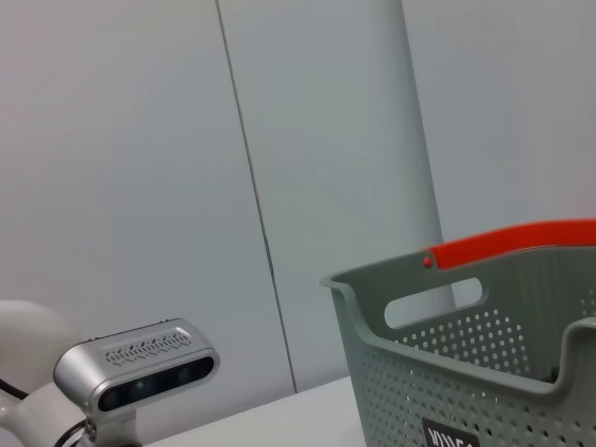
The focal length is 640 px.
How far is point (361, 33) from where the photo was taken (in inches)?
35.16

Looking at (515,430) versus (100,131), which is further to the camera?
(100,131)

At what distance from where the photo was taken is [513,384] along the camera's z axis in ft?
1.068

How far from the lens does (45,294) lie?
76.1 centimetres

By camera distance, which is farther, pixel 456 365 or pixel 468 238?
pixel 468 238

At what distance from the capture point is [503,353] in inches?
24.16

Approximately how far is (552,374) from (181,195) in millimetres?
476

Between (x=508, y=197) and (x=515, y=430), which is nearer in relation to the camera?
(x=515, y=430)

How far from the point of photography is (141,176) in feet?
2.607

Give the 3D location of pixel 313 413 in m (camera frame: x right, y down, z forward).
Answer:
(0.019, 0.229, 0.771)

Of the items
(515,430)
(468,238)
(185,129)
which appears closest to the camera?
(515,430)

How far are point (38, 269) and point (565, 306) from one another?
0.577 m

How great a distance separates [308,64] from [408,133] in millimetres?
181

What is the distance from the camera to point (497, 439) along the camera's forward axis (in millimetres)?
353

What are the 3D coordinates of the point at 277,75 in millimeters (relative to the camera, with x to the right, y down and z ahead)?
(-27, -198, 852)

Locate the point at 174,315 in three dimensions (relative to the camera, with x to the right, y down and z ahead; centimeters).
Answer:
(-15.7, 11.8, 81.8)

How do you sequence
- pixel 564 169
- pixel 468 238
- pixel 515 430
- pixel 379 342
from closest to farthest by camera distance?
pixel 515 430 → pixel 379 342 → pixel 468 238 → pixel 564 169

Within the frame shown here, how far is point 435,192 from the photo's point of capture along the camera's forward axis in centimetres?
92.3

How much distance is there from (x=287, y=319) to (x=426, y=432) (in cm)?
47.1

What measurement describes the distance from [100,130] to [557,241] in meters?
0.527

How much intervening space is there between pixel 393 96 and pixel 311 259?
10.40 inches

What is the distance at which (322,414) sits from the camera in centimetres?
76.2

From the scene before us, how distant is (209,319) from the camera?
0.836 m
